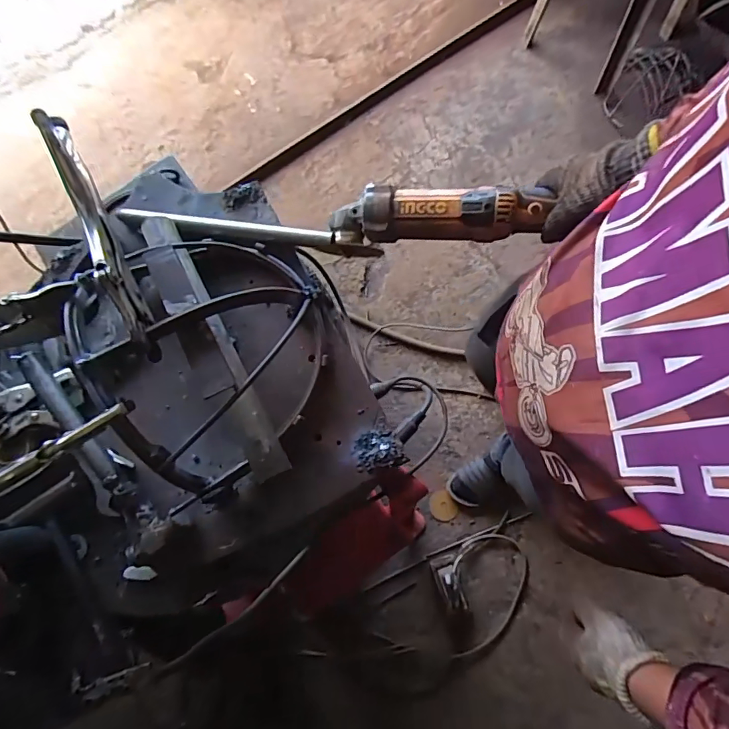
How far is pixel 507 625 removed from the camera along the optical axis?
3.705 feet

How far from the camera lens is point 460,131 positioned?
1.43 metres

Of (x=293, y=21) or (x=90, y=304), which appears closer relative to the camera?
(x=90, y=304)

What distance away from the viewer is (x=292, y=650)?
1154 millimetres

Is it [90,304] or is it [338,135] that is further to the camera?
[338,135]

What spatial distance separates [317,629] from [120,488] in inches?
35.97

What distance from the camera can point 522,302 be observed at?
0.33 metres

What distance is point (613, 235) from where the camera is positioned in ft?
0.86

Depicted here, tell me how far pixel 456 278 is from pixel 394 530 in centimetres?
72.1

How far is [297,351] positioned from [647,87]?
1.48 metres

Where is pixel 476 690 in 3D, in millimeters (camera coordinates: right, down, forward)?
(268, 780, 1101)

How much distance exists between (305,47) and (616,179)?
59.76 inches

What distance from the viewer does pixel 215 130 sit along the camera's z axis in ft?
5.14

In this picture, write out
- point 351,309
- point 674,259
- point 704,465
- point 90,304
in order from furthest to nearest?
point 351,309 → point 90,304 → point 674,259 → point 704,465

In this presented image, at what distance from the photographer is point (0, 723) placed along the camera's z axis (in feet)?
1.58

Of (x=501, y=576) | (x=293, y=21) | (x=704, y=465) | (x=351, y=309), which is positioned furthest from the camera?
(x=293, y=21)

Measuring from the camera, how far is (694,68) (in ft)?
4.33

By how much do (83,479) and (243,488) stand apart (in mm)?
179

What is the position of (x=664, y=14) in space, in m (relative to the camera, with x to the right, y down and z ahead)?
(0.954, -1.112, 1.465)

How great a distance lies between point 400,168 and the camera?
4.659 feet

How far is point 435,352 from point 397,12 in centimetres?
121.1

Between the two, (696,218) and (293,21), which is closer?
(696,218)

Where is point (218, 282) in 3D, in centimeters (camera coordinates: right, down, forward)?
(-15.5, -8.7, 48.8)
